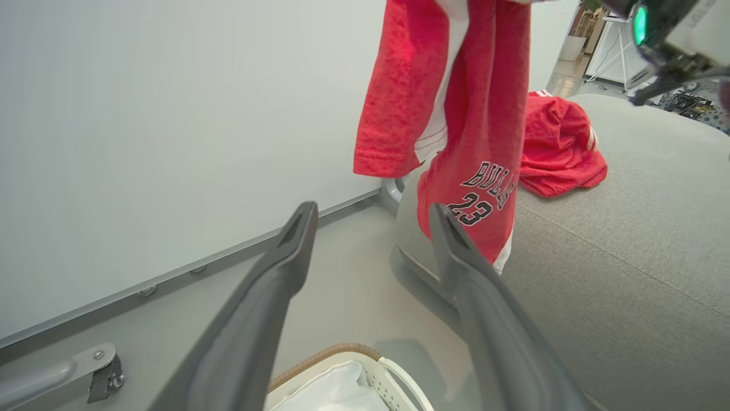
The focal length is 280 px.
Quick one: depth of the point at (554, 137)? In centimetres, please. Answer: ~42.0 centimetres
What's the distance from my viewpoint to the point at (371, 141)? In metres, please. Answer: ~0.191 metres
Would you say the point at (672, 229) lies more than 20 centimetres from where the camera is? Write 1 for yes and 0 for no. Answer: 1
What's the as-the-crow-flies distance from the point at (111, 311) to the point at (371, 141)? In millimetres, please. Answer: ~731 millimetres
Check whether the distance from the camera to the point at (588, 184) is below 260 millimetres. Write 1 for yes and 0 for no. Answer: 0
